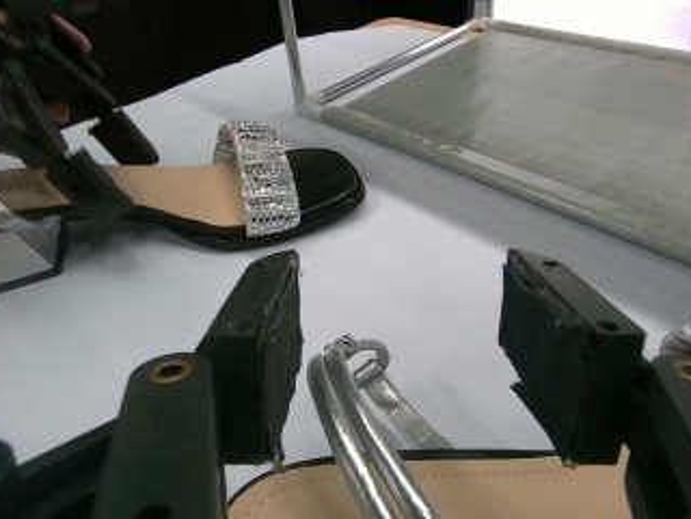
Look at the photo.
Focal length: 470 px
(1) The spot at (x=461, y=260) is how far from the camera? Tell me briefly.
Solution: About 25.4 cm from the camera.
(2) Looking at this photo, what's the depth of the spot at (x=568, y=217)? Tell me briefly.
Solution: Depth: 26.6 cm.
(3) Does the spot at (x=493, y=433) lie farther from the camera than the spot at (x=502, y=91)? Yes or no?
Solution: No
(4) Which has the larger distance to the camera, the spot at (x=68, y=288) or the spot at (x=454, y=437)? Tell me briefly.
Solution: I think the spot at (x=68, y=288).
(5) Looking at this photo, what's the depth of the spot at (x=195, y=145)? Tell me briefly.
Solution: Somewhere near 38.1 cm.
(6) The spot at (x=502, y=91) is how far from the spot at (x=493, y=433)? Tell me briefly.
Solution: The distance is about 29.8 cm.
